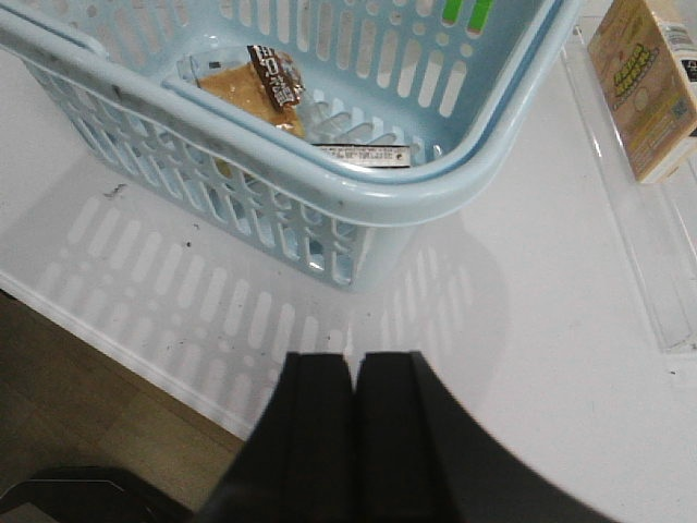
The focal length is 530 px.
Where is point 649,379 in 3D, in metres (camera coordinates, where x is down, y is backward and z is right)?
(0.091, -0.376, 0.212)

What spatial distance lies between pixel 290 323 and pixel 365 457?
299 mm

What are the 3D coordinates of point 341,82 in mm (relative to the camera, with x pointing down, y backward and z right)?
(-142, -459, -3)

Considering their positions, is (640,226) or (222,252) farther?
(640,226)

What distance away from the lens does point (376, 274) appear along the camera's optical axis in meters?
0.351

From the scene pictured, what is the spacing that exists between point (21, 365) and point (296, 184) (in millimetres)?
1252

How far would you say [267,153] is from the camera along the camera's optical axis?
0.710 feet

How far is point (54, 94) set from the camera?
1.099 feet

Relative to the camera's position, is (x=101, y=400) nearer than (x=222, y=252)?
No

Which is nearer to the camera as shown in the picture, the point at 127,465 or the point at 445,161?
the point at 445,161

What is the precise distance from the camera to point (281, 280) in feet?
1.285

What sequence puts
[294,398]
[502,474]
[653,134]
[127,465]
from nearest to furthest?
[502,474] < [294,398] < [653,134] < [127,465]

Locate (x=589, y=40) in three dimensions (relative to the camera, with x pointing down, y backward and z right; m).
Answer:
(-0.196, -0.511, 0.231)

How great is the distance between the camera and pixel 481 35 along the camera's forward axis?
0.361m

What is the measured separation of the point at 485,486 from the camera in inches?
2.74

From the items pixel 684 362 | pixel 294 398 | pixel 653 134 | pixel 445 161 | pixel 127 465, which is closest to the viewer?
pixel 294 398

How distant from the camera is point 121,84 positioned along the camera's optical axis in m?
0.227

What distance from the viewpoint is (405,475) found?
7.7 cm

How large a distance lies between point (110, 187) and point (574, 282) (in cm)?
36.2

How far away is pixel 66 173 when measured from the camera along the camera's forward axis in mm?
420

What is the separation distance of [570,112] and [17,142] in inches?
18.32

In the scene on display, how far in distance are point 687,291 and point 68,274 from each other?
1.499ft
